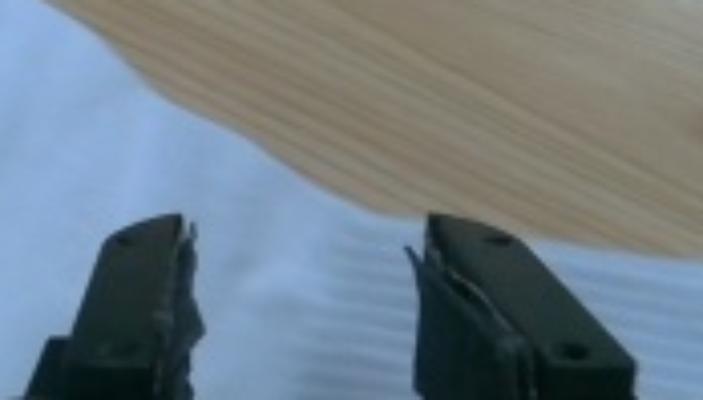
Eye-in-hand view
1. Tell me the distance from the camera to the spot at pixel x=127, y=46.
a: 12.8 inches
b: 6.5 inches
b
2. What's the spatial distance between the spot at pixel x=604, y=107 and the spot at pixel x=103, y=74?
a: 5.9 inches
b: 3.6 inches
b
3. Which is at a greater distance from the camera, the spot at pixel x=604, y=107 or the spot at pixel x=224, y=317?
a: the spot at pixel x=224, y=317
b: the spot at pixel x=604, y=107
b
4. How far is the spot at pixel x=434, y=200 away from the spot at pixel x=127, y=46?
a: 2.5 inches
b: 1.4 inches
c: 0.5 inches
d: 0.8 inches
a
